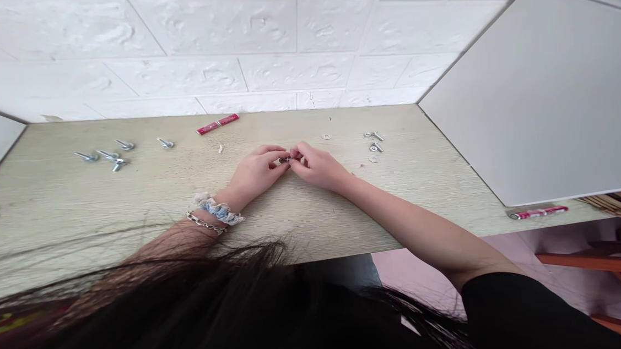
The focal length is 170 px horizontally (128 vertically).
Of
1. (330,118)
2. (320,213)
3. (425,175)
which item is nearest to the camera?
(320,213)

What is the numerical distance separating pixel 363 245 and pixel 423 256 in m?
0.076

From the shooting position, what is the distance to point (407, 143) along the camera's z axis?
0.390m

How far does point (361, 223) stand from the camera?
275 millimetres

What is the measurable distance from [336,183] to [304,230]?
10.5 centimetres

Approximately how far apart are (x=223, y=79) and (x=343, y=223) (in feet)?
1.288

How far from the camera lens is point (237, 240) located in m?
0.244

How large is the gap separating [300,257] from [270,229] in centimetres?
6.7

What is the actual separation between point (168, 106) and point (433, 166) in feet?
1.848

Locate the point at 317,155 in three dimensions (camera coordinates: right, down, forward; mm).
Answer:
(11, -36, 262)

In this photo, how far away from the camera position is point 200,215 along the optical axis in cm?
21.8

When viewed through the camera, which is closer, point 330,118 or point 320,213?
point 320,213

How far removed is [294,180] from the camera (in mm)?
311

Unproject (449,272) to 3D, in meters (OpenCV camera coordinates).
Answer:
(0.174, 0.162, 0.218)

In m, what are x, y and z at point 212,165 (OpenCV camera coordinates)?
(-0.182, -0.022, 0.318)

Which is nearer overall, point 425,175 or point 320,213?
point 320,213

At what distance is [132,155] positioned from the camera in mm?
322

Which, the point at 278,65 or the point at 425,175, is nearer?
the point at 278,65

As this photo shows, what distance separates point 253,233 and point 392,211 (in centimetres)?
20.3

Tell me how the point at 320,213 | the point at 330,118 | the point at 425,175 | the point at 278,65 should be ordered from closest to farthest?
the point at 320,213
the point at 278,65
the point at 425,175
the point at 330,118

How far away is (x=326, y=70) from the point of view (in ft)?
1.104

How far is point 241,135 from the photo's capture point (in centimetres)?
36.3

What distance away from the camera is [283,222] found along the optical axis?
267mm
